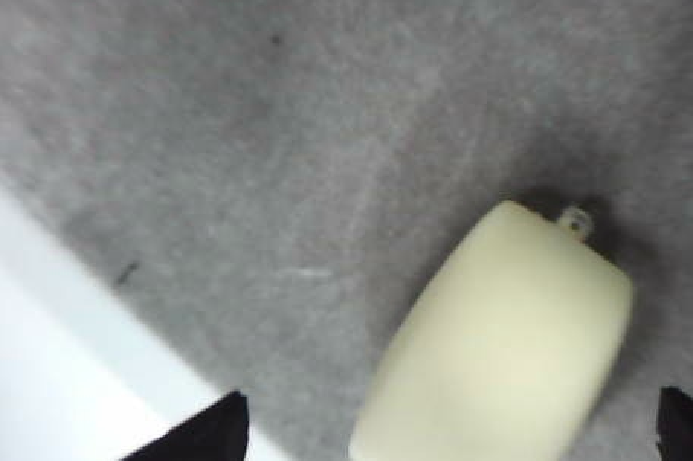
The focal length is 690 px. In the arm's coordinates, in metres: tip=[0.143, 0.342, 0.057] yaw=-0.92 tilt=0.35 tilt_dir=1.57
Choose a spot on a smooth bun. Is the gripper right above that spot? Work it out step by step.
Smooth bun: at (492, 370)
Going straight down, the gripper lands at: (455, 413)
Offset right in the image ≈ 0.007 m
Offset up in the image ≈ 0.010 m
Image right, in the arm's axes = (cos(yaw), sin(yaw)) = (cos(-0.92), sin(-0.92)) = (0.606, -0.796)
Image up, in the arm's axes = (-sin(yaw), cos(yaw)) = (0.796, 0.606)
Move = offset right × image right + offset up × image up = 0.007 × (0.606, -0.796) + 0.010 × (0.796, 0.606) = (0.012, 0.000) m
Goal = tip + move = (0.143, 0.342) + (0.012, 0.000) = (0.155, 0.342) m
Distance to move = √(0.012² + 0.000²) = 0.012 m
Lined up (within 0.02 m)? 0.012 < 0.02, so yes
